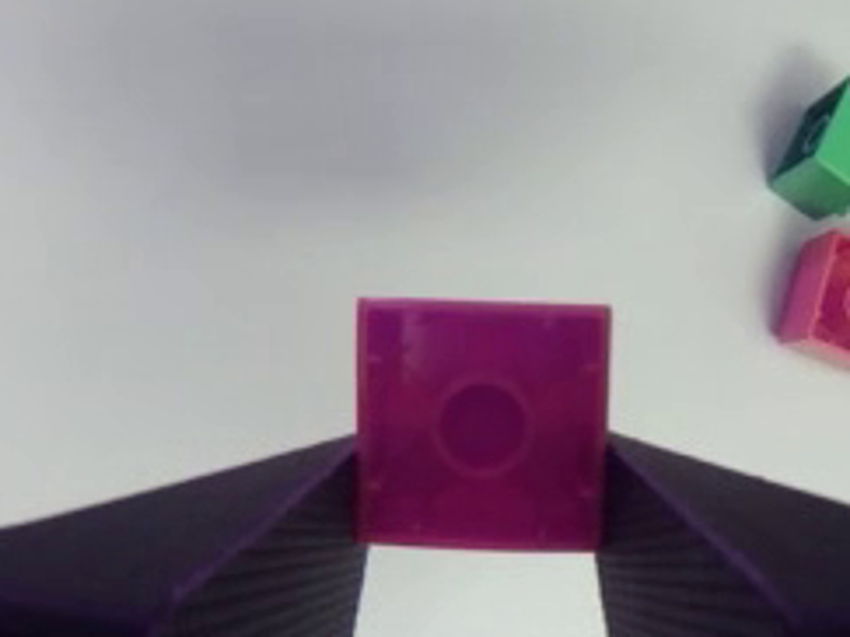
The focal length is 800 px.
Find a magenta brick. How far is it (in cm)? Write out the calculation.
Location: (480, 393)
Edges: (358, 422), (606, 428)
Span in the image = √((606 − 358)² + (428 − 422)²) = 248 px
Actual span ≈ 3.1 cm
Distance from the camera = focal length × actual span / span in the image = 800 × 3.1 / 248 = 10.0 cm
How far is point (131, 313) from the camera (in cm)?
20.3
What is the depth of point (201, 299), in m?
0.21
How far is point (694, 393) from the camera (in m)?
0.21
